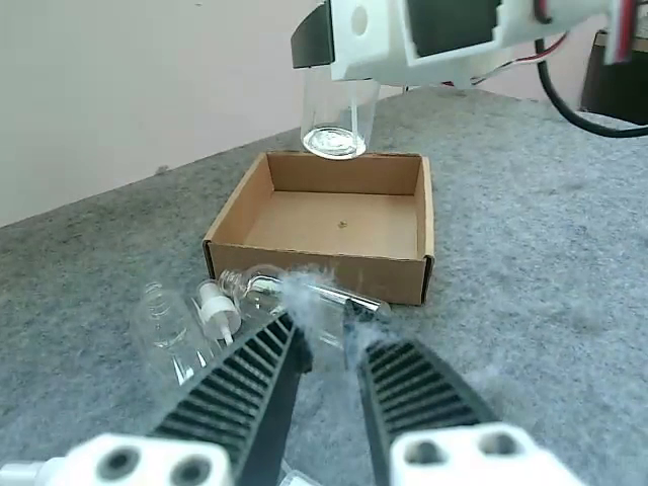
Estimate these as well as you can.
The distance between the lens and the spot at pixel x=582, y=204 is 40.4 cm.
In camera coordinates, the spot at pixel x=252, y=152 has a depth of 53.2 cm.
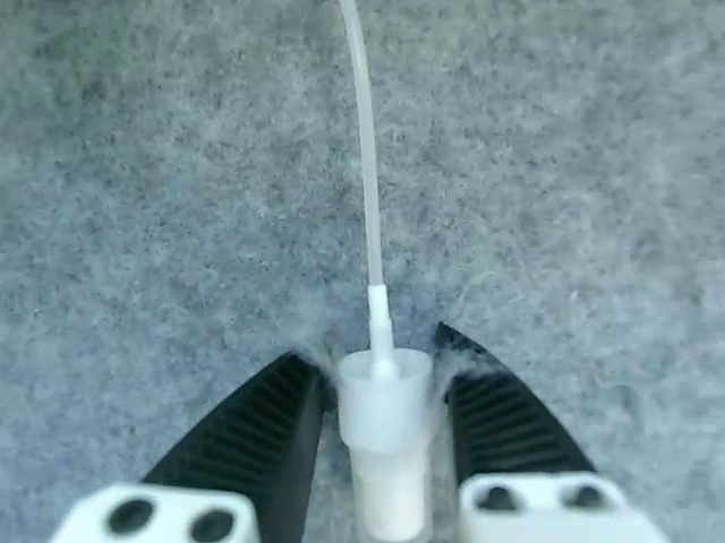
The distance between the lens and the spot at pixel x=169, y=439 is 13.0 cm.
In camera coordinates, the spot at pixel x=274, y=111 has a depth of 11.4 cm.
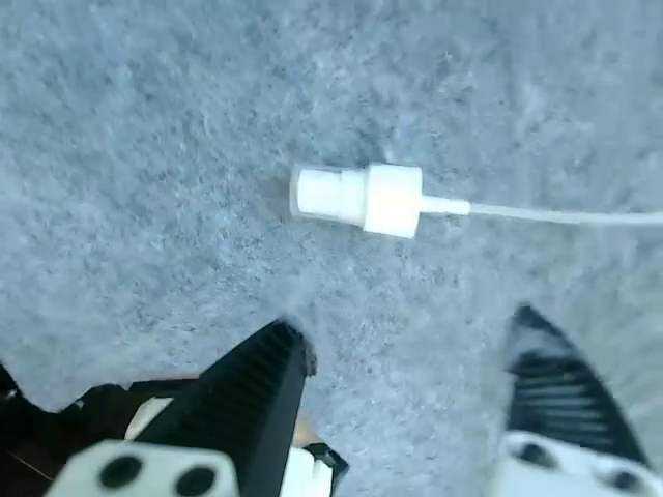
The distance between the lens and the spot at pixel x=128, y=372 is 21.1 cm.
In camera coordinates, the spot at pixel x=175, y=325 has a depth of 19.7 cm.
